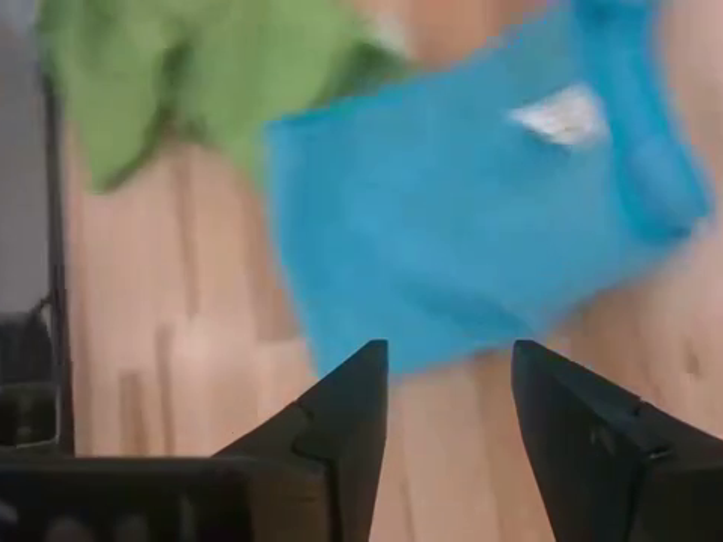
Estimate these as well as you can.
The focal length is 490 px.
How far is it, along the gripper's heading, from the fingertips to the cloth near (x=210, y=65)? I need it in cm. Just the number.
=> 23.7
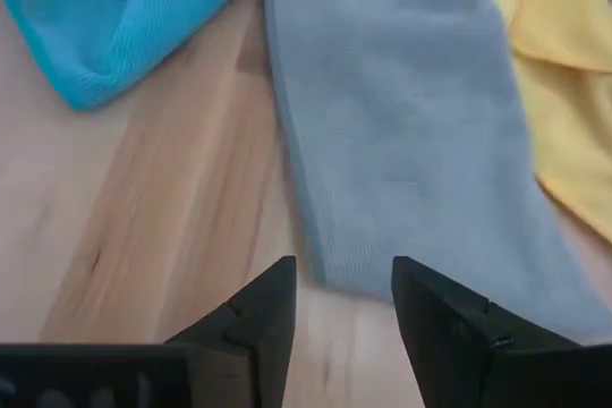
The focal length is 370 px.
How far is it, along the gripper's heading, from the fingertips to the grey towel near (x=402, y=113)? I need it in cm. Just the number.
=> 10.9
